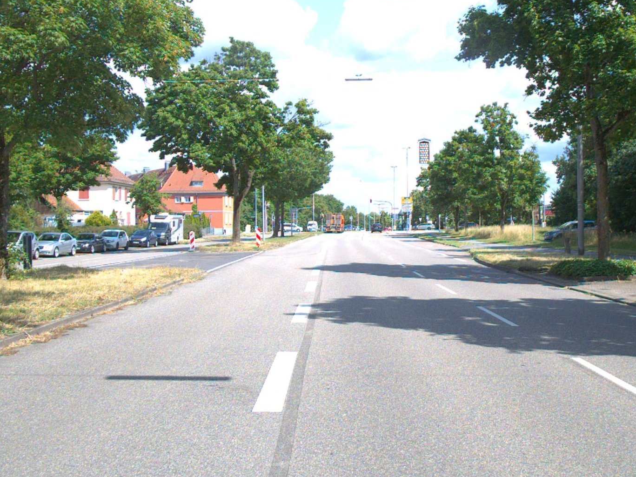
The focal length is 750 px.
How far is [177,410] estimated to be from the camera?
6.65 meters

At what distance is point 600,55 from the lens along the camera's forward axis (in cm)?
2031

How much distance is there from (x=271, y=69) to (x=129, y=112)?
109 ft

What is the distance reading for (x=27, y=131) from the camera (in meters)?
18.1

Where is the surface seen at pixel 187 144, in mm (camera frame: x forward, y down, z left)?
(47728, -5640, 8209)

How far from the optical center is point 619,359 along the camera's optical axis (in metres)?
9.26

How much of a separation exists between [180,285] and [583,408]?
14.6 metres

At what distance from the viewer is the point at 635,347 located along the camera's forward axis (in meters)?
10.1

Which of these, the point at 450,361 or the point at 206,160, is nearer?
the point at 450,361

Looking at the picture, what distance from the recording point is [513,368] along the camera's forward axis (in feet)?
28.3

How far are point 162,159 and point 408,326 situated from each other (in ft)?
139

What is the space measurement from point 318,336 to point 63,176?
51.5 metres

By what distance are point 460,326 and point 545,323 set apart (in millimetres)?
1597

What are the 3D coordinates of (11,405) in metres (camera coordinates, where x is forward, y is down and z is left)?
(6.90, 1.43, 2.75)

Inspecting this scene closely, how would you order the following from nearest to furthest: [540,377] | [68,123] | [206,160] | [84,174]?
1. [540,377]
2. [68,123]
3. [206,160]
4. [84,174]

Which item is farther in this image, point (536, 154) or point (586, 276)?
point (536, 154)

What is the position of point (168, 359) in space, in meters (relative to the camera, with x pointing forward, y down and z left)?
(9.16, 1.38, 1.79)

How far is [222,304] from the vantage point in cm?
1581

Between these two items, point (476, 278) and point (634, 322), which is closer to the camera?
point (634, 322)

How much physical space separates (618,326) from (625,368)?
13.5 ft

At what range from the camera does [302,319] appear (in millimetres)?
13026

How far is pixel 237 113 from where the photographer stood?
4824 centimetres

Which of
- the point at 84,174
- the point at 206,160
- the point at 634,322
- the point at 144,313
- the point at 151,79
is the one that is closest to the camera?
the point at 634,322
